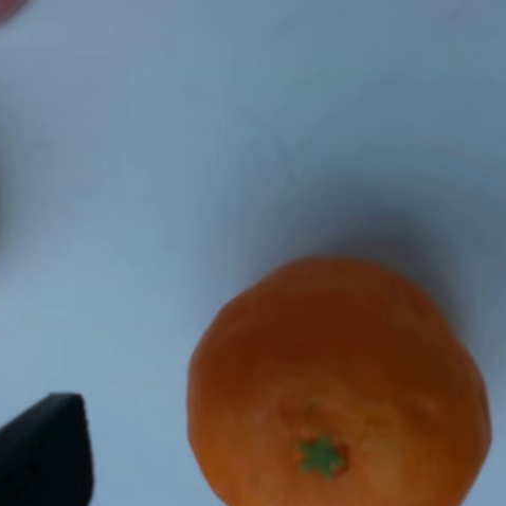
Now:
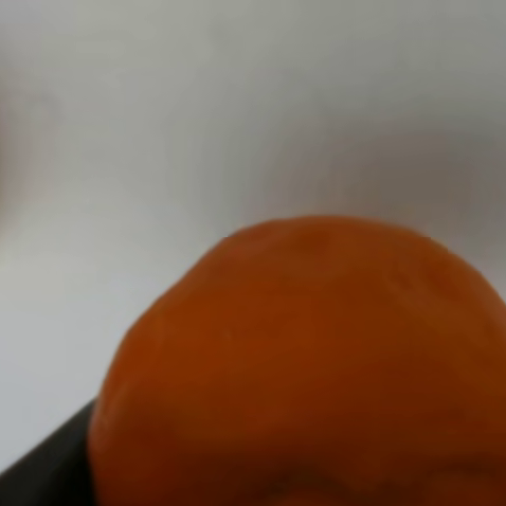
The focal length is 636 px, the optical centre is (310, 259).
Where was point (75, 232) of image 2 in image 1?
[68, 260]
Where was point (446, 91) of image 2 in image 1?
[365, 123]
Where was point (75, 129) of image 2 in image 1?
[66, 172]
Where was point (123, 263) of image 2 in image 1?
[108, 285]
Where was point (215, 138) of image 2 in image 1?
[178, 173]
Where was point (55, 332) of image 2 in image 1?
[54, 350]
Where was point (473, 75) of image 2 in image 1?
[387, 108]
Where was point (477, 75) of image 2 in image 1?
[390, 108]
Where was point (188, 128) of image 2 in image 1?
[156, 166]
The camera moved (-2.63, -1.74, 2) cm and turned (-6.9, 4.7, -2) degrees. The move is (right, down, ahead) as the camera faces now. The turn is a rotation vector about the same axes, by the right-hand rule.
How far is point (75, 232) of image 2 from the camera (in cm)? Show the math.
Match in image 1: (68, 260)
Lens distortion: small
With the camera's turn undone = (68, 260) rotated by (6.9, -4.7, 2) degrees = (5, 172)
Shift in x = 5 − 75 = -70 px
Pixels from centre = 5 − 310 = -305 px
Depth = (focal length × move right − pixels from centre × move ahead) ÷ shift = (636 × (-2.63) − (-305) × 2) ÷ (-70) = (-1672.68 − (-610)) ÷ (-70) = -1062.68 ÷ (-70) = 15.2 cm
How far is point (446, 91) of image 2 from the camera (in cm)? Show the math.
Match in image 1: (365, 123)
Lens distortion: small
With the camera's turn undone = (365, 123) rotated by (6.9, -4.7, 2) degrees = (320, 42)
Shift in x = 320 − 446 = -126 px
Pixels from centre = 320 − 310 = 10 px
Depth = (focal length × move right − pixels from centre × move ahead) ÷ shift = (636 × (-2.63) − 10 × 2) ÷ (-126) = (-1672.68 − 20) ÷ (-126) = -1692.68 ÷ (-126) = 13.4 cm
